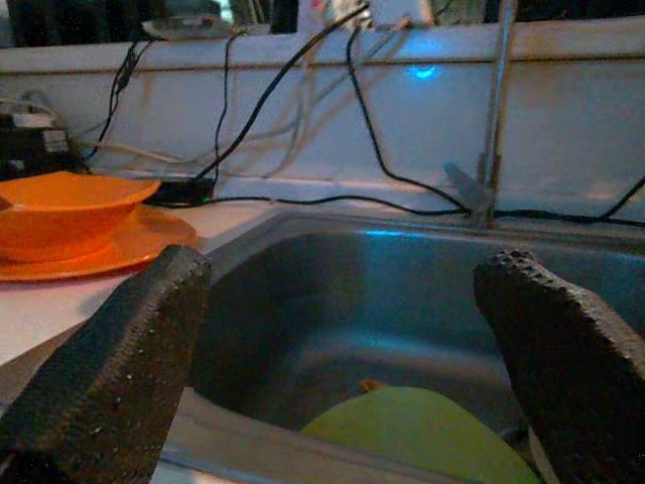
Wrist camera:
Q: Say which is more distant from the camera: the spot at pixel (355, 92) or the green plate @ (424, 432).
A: The spot at pixel (355, 92)
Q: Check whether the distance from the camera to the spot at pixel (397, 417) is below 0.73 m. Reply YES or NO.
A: YES
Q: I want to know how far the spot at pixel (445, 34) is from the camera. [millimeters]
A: 475 mm
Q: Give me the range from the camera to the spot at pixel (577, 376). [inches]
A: 2.7 in
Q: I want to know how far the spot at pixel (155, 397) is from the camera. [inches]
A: 2.7 in
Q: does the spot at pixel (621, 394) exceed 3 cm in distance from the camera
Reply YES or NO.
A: YES
